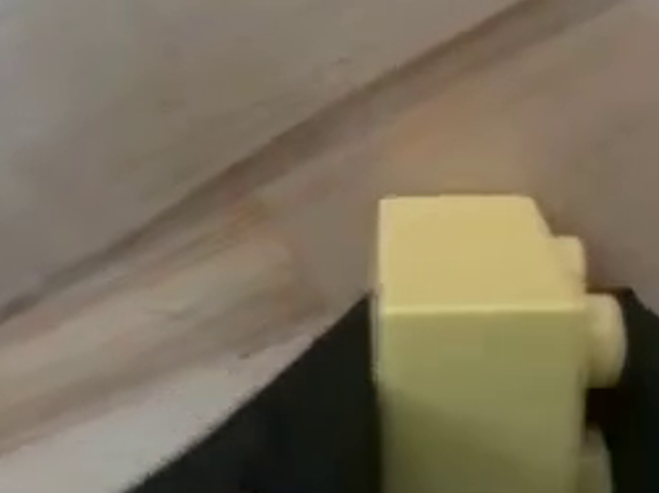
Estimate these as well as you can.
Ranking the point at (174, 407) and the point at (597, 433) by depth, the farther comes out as the point at (174, 407).
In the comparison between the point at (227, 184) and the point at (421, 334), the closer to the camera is the point at (421, 334).
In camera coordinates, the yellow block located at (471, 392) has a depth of 0.08 m.
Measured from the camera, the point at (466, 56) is 0.10 m away.
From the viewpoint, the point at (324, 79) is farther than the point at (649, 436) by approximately 0.03 m.
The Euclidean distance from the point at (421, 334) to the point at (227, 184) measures 0.04 m.
